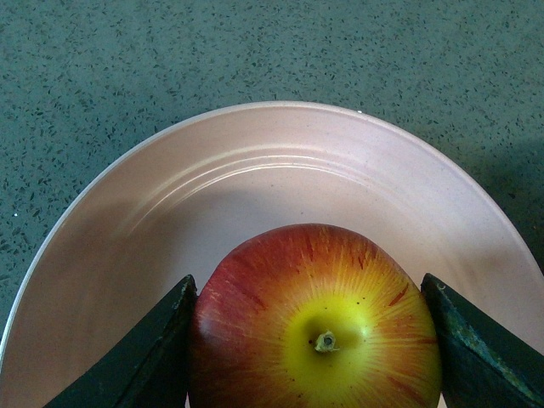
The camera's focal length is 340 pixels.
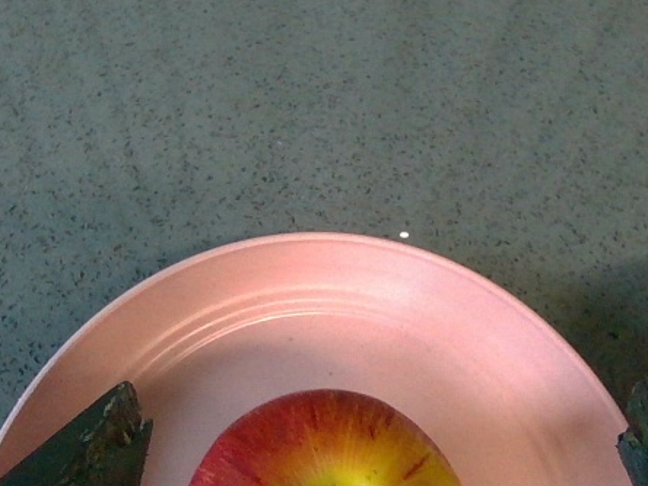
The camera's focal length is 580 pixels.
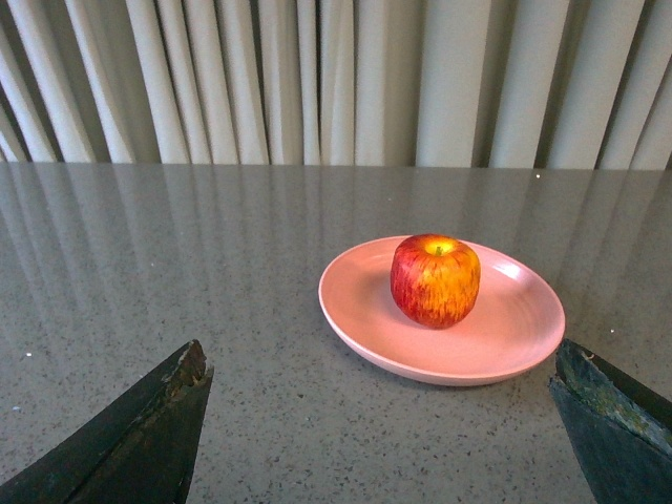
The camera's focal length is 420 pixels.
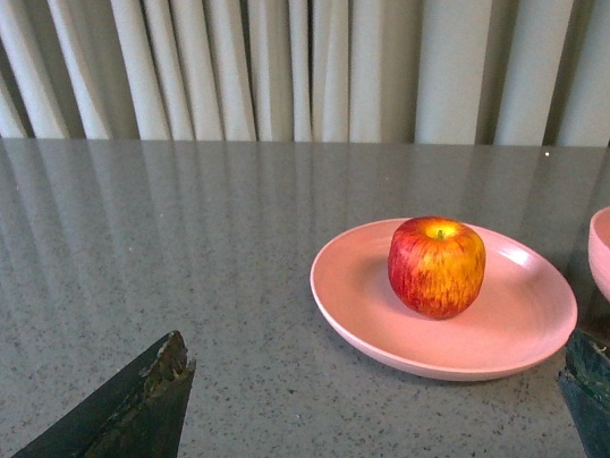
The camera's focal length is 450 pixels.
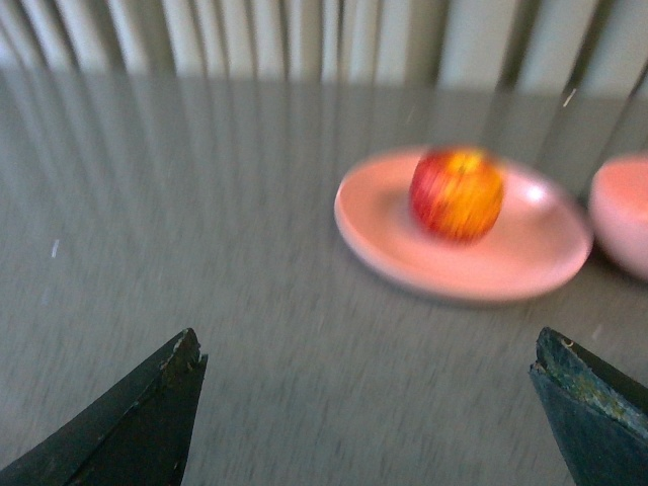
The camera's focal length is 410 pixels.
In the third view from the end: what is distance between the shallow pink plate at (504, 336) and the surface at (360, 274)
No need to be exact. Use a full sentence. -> A straight line from the shallow pink plate at (504, 336) to the surface at (360, 274) would be 136mm long.
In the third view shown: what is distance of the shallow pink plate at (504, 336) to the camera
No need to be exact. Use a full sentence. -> The shallow pink plate at (504, 336) lies at roughly 330mm from the camera.
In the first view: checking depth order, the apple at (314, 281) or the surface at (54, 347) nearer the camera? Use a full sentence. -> Looking at the apple at (314, 281) and the surface at (54, 347), what sits nearer the lens is the apple at (314, 281).
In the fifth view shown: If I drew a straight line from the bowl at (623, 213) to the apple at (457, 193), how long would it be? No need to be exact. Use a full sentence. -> From the bowl at (623, 213) to the apple at (457, 193) it is 112mm.
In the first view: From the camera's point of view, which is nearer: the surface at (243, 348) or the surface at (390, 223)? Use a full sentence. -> In the depth comparison of the surface at (243, 348) and the surface at (390, 223), the closer one is the surface at (243, 348).
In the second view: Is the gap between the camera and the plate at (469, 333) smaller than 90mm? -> no
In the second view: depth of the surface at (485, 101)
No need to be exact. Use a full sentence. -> The surface at (485, 101) is at a depth of 299mm.
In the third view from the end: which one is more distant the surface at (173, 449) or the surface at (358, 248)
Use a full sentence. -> Of the surface at (173, 449) and the surface at (358, 248), the camera is farther from the surface at (358, 248).
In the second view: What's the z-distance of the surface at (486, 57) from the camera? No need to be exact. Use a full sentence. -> Along the camera's viewing axis, the surface at (486, 57) is 318mm out.
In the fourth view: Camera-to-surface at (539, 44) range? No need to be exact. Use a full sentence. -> Measured from the camera, the surface at (539, 44) is 636mm away.
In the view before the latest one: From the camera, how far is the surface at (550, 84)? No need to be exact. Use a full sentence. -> Relative to the camera, the surface at (550, 84) sits at a depth of 666mm.
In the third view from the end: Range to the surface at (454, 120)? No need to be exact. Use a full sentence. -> The z-distance from the camera to the surface at (454, 120) is 683mm.
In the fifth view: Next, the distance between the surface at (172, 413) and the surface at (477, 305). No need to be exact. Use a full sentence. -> A straight line from the surface at (172, 413) to the surface at (477, 305) would be 223mm long.
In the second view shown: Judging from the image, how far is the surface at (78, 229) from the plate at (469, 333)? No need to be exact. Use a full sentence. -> Measured in 3D, the distance from the surface at (78, 229) to the plate at (469, 333) is 157mm.
